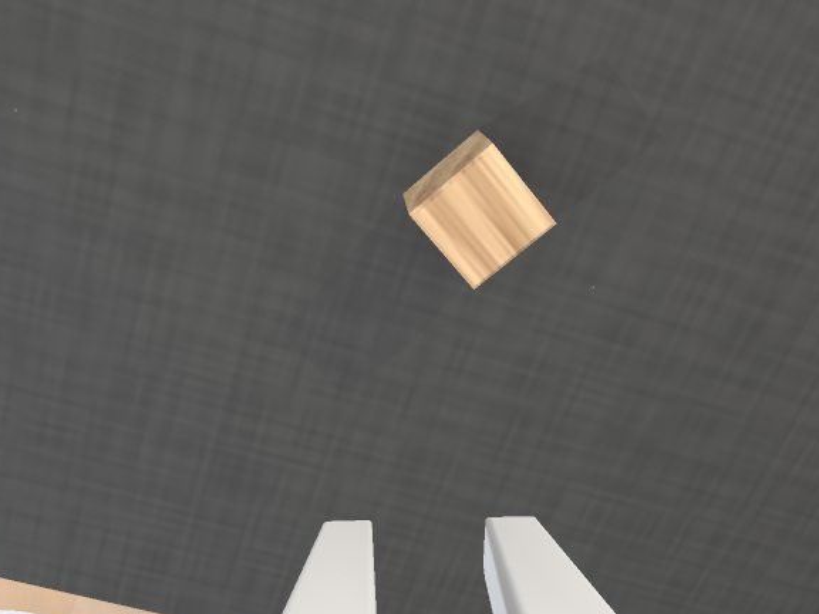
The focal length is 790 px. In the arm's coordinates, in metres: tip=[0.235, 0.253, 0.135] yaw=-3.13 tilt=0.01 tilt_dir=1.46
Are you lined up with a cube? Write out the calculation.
Cube: pixel (477, 209)
Going straight down, the gripper lands at: (384, 253)
Error right in the picture ~ 0.025 m
Error up in the picture ~ 0.021 m
Picture right, in the arm's axes = (cos(yaw), sin(yaw)) = (cos(-3.13), sin(-3.13)) = (-1.000, -0.012)
Picture up, in the arm's axes = (-sin(yaw), cos(yaw)) = (0.012, -1.000)
Move = error right * picture right + error up * picture up = 0.025 * (-1.000, -0.012) + 0.021 * (0.012, -1.000) = (-0.025, -0.021) m
Goal = tip + move = (0.235, 0.253) + (-0.025, -0.021) = (0.210, 0.232) m
Distance to move = sqrt((-0.025)**2 + (-0.021)**2) = 0.033 m
Lined up (within 0.02 m)? 0.033 >= 0.02, so no
